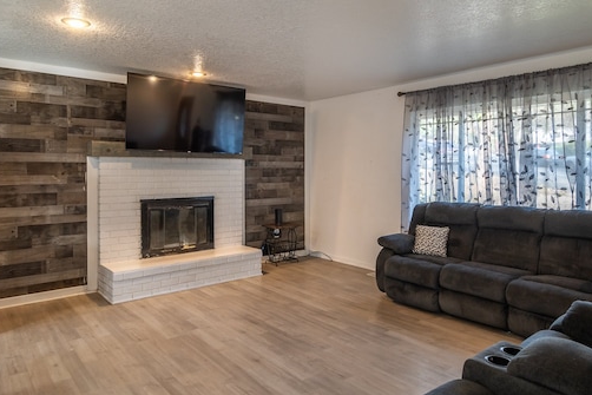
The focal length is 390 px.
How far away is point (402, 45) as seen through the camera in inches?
140

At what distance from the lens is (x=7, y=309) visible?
413 centimetres

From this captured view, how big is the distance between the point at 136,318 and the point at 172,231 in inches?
60.2

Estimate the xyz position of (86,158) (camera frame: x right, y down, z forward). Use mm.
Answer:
(-2398, -448, 4571)

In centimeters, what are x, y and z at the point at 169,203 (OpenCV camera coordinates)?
(-162, 7, 510)

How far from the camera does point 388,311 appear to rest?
398 cm

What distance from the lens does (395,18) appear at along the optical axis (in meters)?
2.92

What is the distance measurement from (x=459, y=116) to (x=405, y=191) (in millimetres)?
1131

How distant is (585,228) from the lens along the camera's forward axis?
3446 mm

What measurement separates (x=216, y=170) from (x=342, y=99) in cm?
222

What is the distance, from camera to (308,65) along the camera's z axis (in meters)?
4.27

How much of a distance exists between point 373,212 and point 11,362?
4319 mm

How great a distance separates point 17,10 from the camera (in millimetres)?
2843

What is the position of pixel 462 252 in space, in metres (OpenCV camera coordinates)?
(1.82, 0.60, 4.25)

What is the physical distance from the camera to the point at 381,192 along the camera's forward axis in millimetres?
5529

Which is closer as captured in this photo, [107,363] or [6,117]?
[107,363]

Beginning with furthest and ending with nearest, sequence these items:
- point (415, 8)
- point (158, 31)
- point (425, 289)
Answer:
point (425, 289) → point (158, 31) → point (415, 8)

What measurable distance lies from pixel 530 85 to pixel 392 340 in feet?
9.41

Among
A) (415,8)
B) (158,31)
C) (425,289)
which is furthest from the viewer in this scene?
(425,289)

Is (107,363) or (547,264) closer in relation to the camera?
(107,363)

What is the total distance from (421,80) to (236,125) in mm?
2469

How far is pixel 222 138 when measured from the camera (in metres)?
5.21

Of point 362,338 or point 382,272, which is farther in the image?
point 382,272
